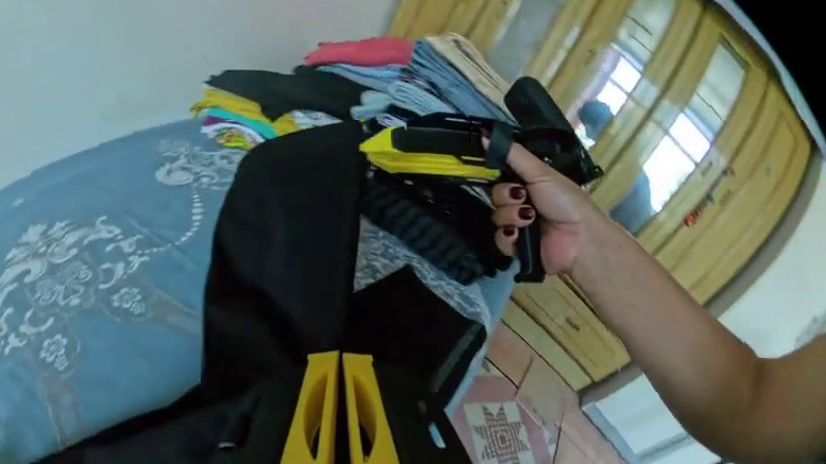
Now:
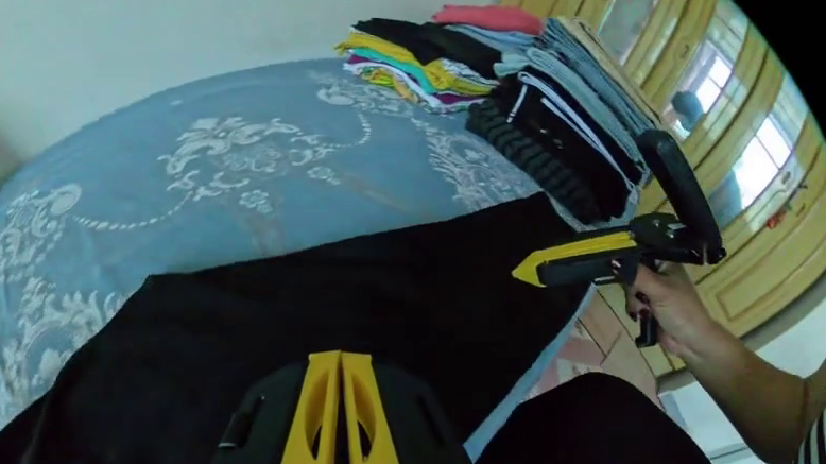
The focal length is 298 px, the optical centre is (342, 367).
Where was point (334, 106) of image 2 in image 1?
[171, 188]
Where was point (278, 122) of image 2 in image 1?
[102, 223]
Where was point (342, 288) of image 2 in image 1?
out of view
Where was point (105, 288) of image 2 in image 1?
out of view
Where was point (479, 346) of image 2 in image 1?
out of view
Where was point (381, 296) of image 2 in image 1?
out of view
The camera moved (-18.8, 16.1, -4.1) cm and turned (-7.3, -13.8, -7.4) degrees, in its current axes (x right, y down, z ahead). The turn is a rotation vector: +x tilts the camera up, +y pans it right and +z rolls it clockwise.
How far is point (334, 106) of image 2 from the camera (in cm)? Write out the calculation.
Same point in image 1: (171, 188)
Lens distortion: too large to triangulate
Estimated depth ~ 62.3 cm
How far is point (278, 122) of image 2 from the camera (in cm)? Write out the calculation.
Same point in image 1: (102, 223)
Lens distortion: too large to triangulate
Estimated depth ~ 55.9 cm
